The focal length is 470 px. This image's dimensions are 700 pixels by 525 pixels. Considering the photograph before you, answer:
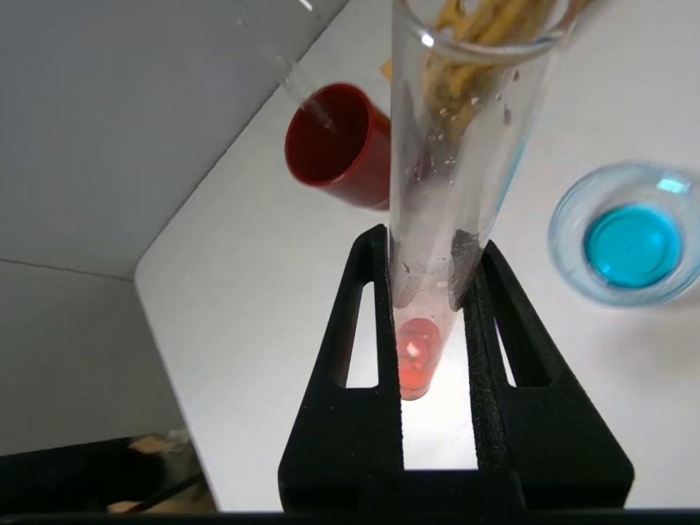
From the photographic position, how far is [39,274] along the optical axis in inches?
22.95

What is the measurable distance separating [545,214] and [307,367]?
0.249m

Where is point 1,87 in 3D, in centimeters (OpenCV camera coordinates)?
(-29.2, -14.8, 41.5)

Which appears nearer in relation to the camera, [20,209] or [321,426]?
[321,426]

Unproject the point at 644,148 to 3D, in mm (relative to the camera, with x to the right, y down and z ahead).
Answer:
(203, -79, 307)

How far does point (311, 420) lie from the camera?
77 millimetres

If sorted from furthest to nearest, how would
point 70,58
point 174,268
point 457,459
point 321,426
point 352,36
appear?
point 174,268, point 352,36, point 70,58, point 457,459, point 321,426

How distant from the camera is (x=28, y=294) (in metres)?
0.597

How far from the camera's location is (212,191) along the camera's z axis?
57.6 cm

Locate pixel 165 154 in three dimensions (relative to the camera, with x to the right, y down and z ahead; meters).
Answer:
(-0.204, -0.121, 0.538)

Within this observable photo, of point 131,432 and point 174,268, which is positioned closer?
point 174,268

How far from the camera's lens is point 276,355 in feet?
1.529

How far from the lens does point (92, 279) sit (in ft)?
2.062

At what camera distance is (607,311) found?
30.2 centimetres

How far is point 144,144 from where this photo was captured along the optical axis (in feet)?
1.703

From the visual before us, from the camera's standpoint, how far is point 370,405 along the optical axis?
0.260 feet

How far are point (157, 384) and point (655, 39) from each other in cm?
91.1

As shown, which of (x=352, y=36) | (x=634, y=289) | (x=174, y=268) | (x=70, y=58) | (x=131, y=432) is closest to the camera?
(x=634, y=289)

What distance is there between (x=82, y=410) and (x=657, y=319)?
88.6 centimetres

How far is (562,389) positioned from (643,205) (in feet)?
0.917

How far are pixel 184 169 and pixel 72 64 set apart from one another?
162 mm

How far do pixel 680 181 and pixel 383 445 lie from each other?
0.314 metres
